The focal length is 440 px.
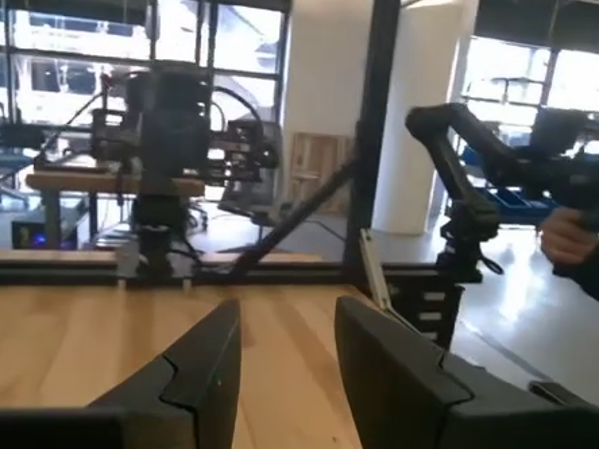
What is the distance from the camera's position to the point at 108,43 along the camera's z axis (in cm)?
424.9

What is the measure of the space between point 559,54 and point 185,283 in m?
5.695

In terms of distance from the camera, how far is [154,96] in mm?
512

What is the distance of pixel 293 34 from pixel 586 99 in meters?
3.402

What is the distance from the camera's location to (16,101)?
4072mm

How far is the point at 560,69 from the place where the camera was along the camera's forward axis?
5155 mm

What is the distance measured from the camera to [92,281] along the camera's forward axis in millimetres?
687

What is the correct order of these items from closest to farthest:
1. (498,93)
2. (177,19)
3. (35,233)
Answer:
1. (35,233)
2. (177,19)
3. (498,93)

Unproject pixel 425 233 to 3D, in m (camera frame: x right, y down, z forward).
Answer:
(1.335, 0.104, 4.854)

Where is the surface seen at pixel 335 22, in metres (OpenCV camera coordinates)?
(0.384, -2.249, 4.939)

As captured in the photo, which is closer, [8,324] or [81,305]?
[8,324]

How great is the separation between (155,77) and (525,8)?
560.4cm

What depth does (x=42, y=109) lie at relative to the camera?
13.628ft

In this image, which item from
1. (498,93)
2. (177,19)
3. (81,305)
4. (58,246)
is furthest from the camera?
(498,93)

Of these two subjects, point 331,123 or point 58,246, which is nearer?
point 58,246

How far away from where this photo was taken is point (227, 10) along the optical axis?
14.986 ft

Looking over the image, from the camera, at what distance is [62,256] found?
78.3 centimetres

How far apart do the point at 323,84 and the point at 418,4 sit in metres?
1.209

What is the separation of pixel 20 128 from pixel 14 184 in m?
0.542

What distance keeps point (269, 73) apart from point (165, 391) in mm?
5050

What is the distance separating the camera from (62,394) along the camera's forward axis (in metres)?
0.411

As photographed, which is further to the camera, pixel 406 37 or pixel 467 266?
pixel 406 37

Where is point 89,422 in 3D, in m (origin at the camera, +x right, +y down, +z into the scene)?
(-0.017, 0.016, 0.032)
